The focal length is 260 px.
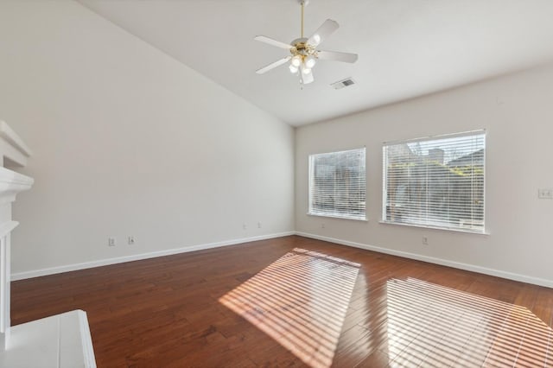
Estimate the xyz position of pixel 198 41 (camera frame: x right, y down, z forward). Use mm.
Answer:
(-1252, -2290, 4176)

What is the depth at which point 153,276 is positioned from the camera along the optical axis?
3617 millimetres

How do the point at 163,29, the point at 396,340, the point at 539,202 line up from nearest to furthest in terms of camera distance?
the point at 396,340, the point at 539,202, the point at 163,29

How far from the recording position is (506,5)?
261 centimetres

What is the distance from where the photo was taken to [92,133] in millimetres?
4051

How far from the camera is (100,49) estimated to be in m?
4.11

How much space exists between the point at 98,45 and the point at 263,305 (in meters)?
4.57

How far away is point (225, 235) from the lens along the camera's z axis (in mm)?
5449

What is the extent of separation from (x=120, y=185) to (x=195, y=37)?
8.74 feet

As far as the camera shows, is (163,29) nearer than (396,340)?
No

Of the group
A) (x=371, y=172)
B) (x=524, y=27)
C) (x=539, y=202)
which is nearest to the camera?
(x=524, y=27)

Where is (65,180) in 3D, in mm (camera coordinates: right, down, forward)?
(-3110, -45, 3838)

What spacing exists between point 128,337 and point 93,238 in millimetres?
2467

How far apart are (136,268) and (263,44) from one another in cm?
390

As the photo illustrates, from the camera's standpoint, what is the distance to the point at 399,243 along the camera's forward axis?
4.68m

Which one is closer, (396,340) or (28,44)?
(396,340)

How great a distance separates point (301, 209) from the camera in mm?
6660

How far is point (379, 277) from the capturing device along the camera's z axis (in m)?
3.58

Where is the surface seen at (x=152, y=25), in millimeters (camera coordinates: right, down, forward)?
(-1921, -2456, 4039)

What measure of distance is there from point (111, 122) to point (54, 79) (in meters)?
0.87

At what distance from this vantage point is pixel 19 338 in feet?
4.27

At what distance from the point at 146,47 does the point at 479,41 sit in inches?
193

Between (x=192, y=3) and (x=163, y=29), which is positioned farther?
(x=163, y=29)
